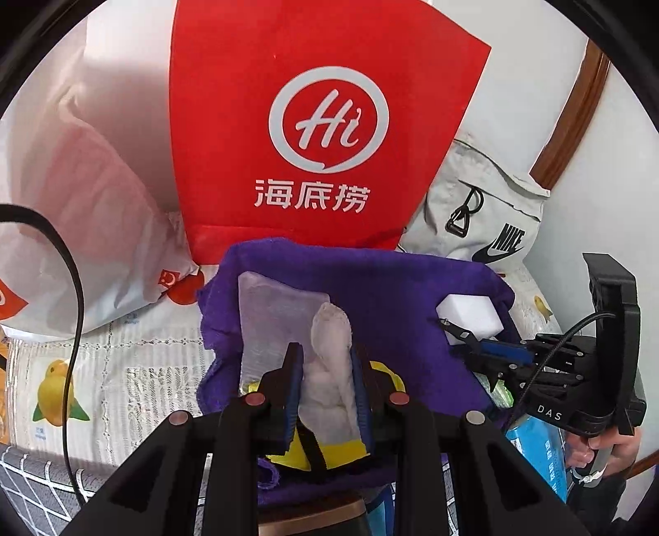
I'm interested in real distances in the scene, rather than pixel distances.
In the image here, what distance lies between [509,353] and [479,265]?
161 mm

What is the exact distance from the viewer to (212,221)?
20.1 cm

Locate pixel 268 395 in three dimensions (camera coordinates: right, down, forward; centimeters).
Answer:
(-1.9, 3.6, 7.8)

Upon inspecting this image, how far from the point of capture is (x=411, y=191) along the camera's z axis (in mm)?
214

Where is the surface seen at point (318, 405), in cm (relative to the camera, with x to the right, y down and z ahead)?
(-0.3, 5.7, 11.2)

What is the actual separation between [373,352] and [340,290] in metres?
0.07

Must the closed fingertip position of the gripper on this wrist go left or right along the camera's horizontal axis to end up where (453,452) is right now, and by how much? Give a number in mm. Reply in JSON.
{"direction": "right", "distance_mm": 42}

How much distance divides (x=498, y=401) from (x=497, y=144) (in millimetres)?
465

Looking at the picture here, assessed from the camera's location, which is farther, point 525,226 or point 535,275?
point 535,275

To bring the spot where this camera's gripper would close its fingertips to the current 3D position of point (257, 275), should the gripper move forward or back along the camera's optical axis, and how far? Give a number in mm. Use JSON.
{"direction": "forward", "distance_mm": 82}

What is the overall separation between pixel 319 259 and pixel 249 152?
11.8cm

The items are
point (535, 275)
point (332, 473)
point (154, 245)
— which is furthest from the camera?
point (535, 275)

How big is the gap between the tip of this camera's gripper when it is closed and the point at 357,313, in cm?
11.7

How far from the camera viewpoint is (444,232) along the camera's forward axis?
0.27 metres

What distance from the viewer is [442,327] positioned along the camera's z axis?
25.3cm

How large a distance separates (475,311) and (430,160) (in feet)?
0.56

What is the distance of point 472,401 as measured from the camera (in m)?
0.21

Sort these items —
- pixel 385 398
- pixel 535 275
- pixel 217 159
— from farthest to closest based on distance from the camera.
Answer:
pixel 535 275, pixel 217 159, pixel 385 398

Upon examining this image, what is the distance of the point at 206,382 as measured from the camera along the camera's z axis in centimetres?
13.7

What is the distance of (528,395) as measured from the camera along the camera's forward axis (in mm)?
120

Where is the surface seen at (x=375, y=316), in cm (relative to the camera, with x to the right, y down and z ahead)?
(5.0, 3.0, 24.8)

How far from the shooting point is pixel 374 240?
0.26 m

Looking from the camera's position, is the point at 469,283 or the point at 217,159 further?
the point at 469,283

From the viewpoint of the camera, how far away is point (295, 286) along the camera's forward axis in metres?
0.24

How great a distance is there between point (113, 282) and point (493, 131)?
0.59 metres

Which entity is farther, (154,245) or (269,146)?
(154,245)

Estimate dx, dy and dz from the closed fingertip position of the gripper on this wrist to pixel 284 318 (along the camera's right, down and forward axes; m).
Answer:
(-0.034, -0.008, 0.079)
